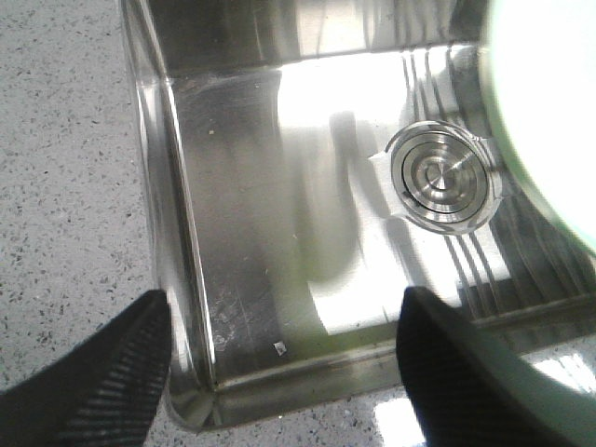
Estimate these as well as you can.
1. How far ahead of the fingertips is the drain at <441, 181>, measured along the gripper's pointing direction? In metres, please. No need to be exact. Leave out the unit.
0.38
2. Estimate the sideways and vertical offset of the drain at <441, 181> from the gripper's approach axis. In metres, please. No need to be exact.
0.18 right / 0.09 down
